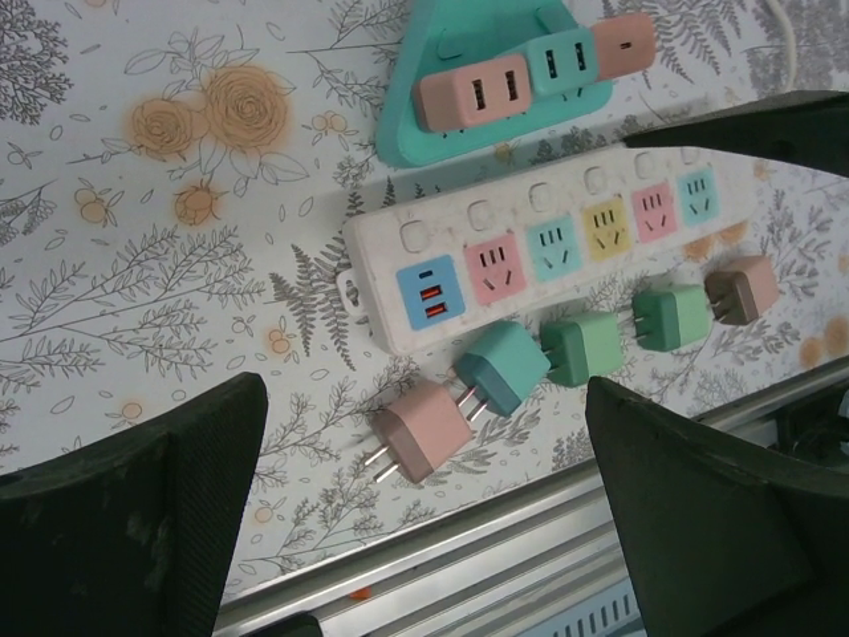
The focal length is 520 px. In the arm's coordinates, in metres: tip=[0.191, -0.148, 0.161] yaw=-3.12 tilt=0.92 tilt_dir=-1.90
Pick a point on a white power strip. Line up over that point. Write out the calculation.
White power strip: at (453, 262)
Going straight down, the gripper lands at: (314, 346)
Offset right in the image ≈ 0.069 m
Offset up in the image ≈ 0.047 m
Image right, in the arm's axes = (cos(yaw), sin(yaw)) = (cos(-3.12), sin(-3.12)) = (-1.000, -0.022)
Image up, in the arm's axes = (-sin(yaw), cos(yaw)) = (0.022, -1.000)
Move = offset right × image right + offset up × image up = 0.069 × (-1.000, -0.022) + 0.047 × (0.022, -1.000) = (-0.068, -0.049) m
Target = tip + move = (0.191, -0.148) + (-0.068, -0.049) = (0.123, -0.197) m
Length of the move = √((-0.068)² + (-0.049)²) = 0.084 m
Already lined up (within 0.02 m)? 0.084 ≥ 0.02, so no
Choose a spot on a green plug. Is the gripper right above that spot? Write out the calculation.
Green plug: at (670, 317)
Going straight down, the gripper lands at: (314, 346)
Offset right in the image ≈ 0.240 m
Offset up in the image ≈ 0.013 m
Image right, in the arm's axes = (cos(yaw), sin(yaw)) = (cos(-3.12), sin(-3.12)) = (-1.000, -0.022)
Image up, in the arm's axes = (-sin(yaw), cos(yaw)) = (0.022, -1.000)
Move = offset right × image right + offset up × image up = 0.240 × (-1.000, -0.022) + 0.013 × (0.022, -1.000) = (-0.240, -0.018) m
Target = tip + move = (0.191, -0.148) + (-0.240, -0.018) = (-0.049, -0.166) m
Length of the move = √((-0.240)² + (-0.018)²) = 0.241 m
Lined up (within 0.02 m)? 0.241 ≥ 0.02, so no
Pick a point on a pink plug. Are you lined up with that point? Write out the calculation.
Pink plug: at (479, 93)
Going straight down, the gripper lands at: (314, 346)
Offset right in the image ≈ 0.058 m
Offset up in the image ≈ 0.118 m
Image right, in the arm's axes = (cos(yaw), sin(yaw)) = (cos(-3.12), sin(-3.12)) = (-1.000, -0.022)
Image up, in the arm's axes = (-sin(yaw), cos(yaw)) = (0.022, -1.000)
Move = offset right × image right + offset up × image up = 0.058 × (-1.000, -0.022) + 0.118 × (0.022, -1.000) = (-0.055, -0.119) m
Target = tip + move = (0.191, -0.148) + (-0.055, -0.119) = (0.136, -0.267) m
Length of the move = √((-0.055)² + (-0.119)²) = 0.131 m
Lined up (within 0.02 m)? 0.131 ≥ 0.02, so no
